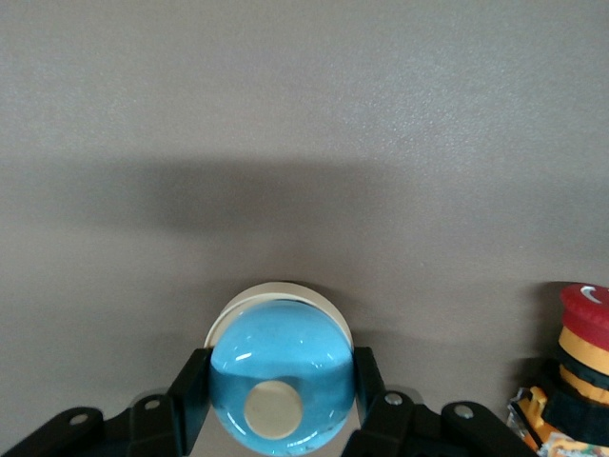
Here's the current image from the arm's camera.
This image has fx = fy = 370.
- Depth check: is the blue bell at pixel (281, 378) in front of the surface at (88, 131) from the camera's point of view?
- Yes.
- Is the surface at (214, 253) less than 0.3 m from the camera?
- Yes.
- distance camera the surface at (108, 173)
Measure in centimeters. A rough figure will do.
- 16 cm.
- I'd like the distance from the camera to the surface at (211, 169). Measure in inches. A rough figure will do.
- 6 in.
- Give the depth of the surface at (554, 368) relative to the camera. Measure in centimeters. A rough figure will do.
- 15 cm.
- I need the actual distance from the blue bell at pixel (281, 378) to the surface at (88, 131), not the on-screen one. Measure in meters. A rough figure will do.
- 0.13 m.
